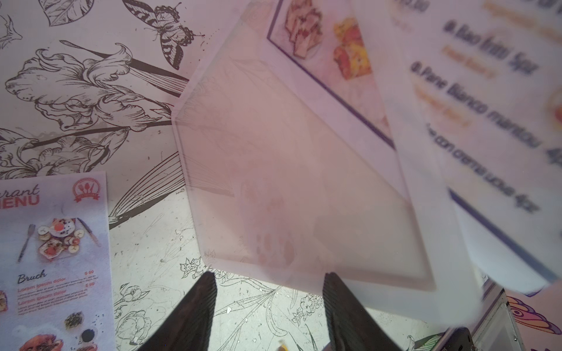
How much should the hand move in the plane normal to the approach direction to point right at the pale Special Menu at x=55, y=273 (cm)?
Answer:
left 18.8, down 6.4
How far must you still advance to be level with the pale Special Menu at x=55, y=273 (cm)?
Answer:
5.3
